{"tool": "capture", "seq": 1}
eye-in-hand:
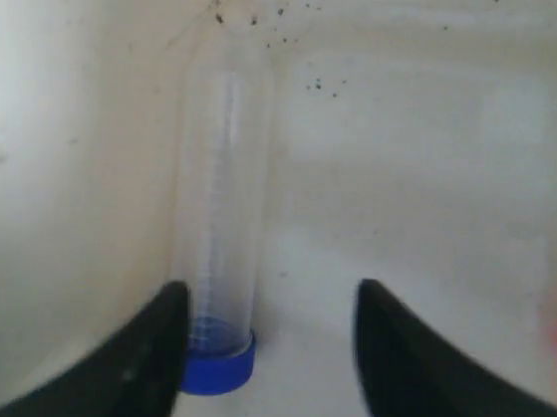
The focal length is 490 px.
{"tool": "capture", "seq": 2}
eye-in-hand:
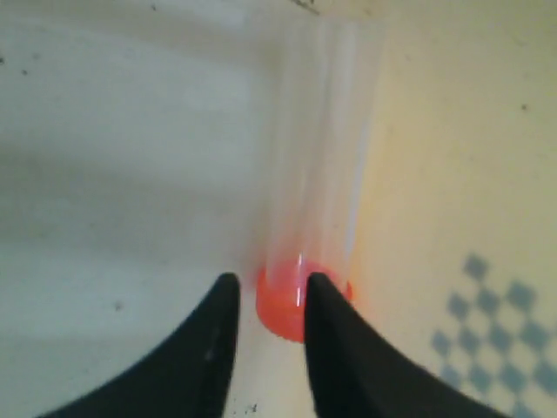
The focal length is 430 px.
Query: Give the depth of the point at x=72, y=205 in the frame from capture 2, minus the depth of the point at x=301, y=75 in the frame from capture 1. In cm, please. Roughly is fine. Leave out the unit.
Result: -3
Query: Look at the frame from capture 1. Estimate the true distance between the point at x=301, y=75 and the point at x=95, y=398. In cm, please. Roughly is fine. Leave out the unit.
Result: 11
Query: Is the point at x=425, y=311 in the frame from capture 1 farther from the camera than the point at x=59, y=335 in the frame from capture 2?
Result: yes
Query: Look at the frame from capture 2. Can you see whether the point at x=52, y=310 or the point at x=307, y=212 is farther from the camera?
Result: point at x=307, y=212
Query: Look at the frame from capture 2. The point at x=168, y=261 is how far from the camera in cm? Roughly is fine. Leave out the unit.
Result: 14
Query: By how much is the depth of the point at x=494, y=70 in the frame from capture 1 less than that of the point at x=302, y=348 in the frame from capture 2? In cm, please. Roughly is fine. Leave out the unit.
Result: 5
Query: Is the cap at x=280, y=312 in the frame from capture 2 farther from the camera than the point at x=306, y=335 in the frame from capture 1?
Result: no
